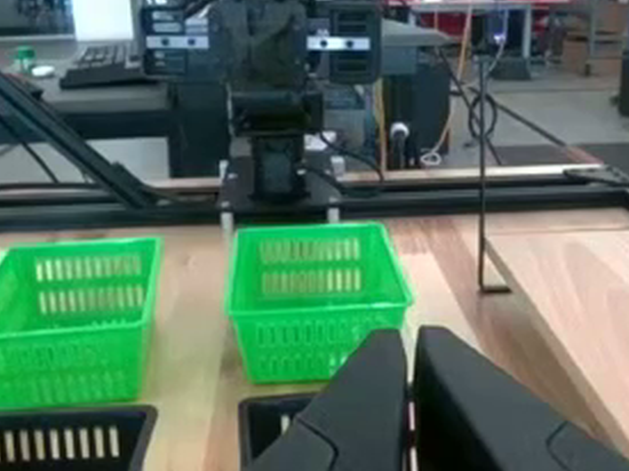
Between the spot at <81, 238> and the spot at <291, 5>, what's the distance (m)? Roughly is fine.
0.36 meters
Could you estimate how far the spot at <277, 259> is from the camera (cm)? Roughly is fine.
59 centimeters
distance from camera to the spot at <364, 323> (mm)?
457 millimeters
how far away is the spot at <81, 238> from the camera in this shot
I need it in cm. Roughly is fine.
78 centimeters
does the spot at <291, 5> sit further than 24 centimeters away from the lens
Yes
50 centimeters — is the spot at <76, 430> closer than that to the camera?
Yes
